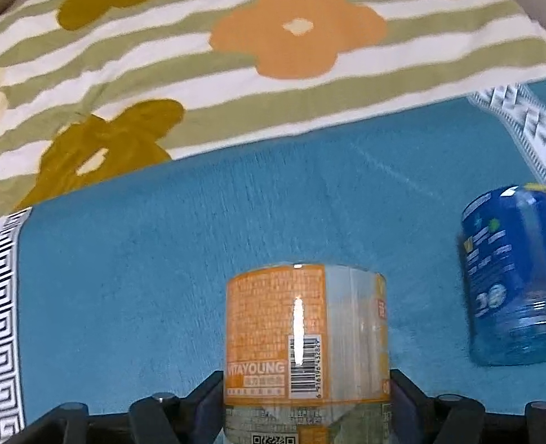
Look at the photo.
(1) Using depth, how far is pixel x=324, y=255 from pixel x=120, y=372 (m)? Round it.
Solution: ~0.14 metres
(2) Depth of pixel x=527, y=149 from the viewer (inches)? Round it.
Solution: 11 inches, roughly.
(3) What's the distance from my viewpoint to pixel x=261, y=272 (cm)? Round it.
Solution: Maybe 13 centimetres.
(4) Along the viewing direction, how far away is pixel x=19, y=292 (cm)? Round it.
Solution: Close to 26 centimetres.
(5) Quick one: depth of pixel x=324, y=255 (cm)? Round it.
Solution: Approximately 25 centimetres.
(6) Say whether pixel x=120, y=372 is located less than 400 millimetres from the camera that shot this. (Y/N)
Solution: Y.
